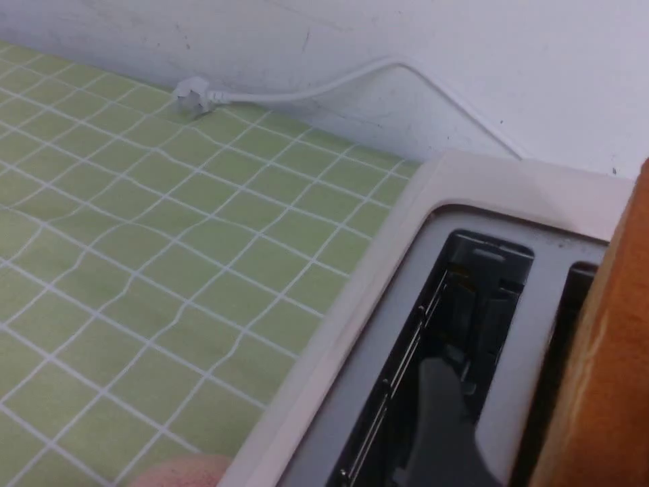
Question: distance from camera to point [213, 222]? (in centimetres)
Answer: About 49.3 cm.

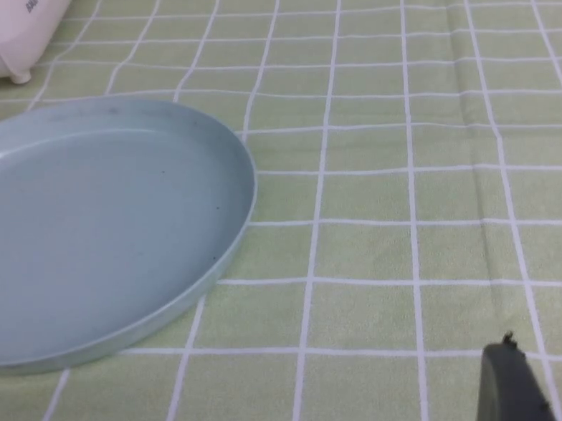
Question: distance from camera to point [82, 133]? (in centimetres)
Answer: About 39.3 cm.

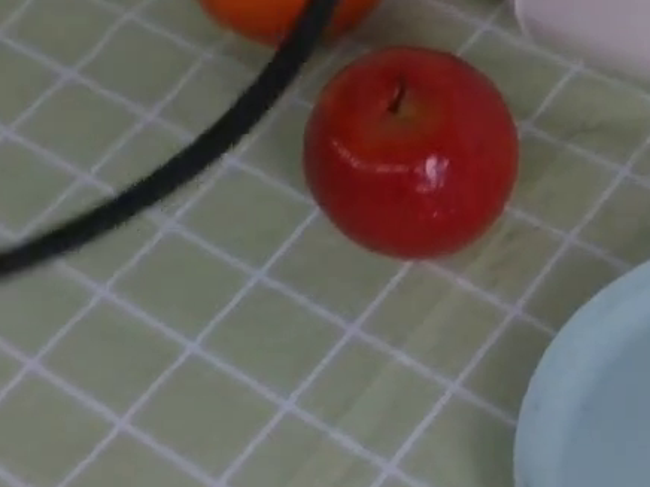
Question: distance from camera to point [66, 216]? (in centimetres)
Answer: About 58.9 cm.

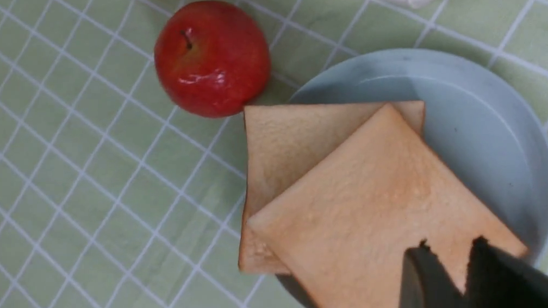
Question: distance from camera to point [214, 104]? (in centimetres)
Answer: About 33.7 cm.

